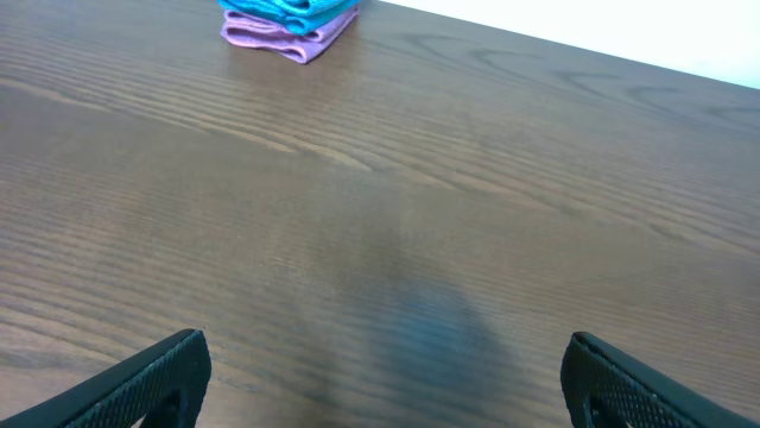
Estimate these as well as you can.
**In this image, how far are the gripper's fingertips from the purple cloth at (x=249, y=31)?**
41.0 cm

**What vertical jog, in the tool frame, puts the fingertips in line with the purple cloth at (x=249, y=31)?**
up: 6.7 cm

